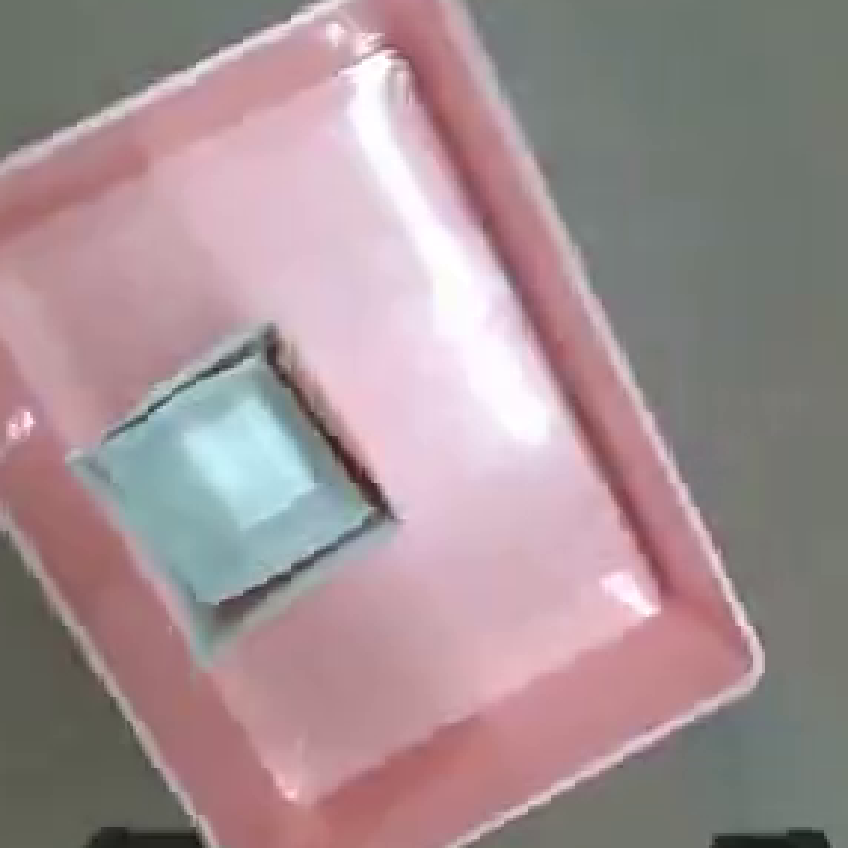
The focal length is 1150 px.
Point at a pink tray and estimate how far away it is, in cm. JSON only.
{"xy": [327, 185], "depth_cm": 52.1}
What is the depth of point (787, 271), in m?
0.567
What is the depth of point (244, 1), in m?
0.502
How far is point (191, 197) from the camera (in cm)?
51.2
